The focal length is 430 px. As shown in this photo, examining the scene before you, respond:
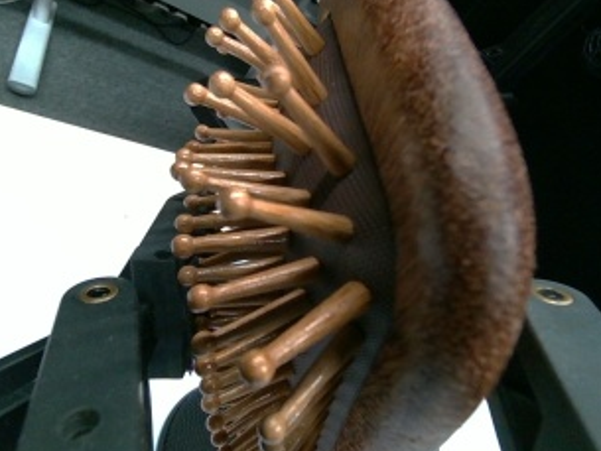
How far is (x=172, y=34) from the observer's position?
180.5 cm

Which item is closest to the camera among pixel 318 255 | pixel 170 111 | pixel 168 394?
pixel 318 255

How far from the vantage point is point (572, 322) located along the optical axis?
7.0 cm

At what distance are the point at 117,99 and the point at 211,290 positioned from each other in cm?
146.5

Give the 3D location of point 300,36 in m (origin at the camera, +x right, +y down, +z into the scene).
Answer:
(0.000, -0.036, 0.082)

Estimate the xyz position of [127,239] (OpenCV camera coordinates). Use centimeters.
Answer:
(-11.2, 0.9, 26.9)

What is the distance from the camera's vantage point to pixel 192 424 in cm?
20.4

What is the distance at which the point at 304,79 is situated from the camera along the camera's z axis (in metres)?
0.077

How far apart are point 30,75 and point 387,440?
4.546 feet

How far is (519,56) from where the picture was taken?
111.0 centimetres

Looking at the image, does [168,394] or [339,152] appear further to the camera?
[168,394]

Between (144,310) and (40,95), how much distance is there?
4.462ft

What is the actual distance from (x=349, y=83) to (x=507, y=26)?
1.353 m

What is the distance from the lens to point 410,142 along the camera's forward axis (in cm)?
5.5

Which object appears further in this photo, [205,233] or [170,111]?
[170,111]

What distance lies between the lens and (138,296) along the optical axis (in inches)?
3.24

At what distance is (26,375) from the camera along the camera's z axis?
67 mm

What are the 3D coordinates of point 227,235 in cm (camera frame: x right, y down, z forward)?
(-1.4, 0.2, 8.2)

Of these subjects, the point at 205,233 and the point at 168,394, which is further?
the point at 168,394

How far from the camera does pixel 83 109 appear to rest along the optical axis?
123.7 cm

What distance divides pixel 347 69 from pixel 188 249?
0.043 m

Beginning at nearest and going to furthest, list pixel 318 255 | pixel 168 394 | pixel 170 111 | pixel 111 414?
1. pixel 111 414
2. pixel 318 255
3. pixel 168 394
4. pixel 170 111

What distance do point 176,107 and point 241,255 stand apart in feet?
5.103
